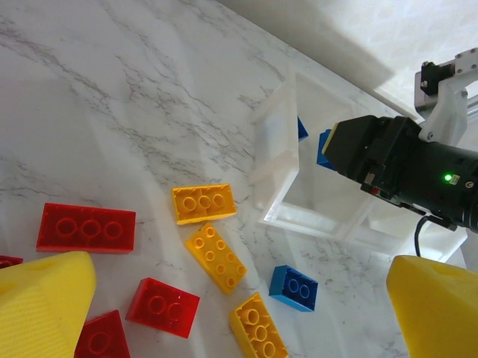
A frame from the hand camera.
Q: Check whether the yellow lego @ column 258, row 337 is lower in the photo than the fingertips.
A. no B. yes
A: B.
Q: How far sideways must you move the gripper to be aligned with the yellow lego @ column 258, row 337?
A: Right: 16 millimetres
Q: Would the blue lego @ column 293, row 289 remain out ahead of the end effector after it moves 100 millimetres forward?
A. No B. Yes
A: B.
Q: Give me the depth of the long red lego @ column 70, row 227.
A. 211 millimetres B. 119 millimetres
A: A.
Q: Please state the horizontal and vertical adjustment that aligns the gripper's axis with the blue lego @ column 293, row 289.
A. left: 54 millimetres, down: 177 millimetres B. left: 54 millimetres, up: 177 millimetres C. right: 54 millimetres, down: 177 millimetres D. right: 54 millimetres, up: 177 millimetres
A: C.
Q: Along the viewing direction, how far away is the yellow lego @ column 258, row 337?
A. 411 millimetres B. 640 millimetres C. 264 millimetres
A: C.
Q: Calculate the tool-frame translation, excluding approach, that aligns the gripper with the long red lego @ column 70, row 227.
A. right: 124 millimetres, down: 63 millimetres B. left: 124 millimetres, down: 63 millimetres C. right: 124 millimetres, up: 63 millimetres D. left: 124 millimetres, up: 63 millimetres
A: B.
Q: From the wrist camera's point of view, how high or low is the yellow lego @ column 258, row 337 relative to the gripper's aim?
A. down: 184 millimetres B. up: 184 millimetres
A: A.
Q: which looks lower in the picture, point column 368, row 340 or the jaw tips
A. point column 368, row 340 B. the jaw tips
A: A.
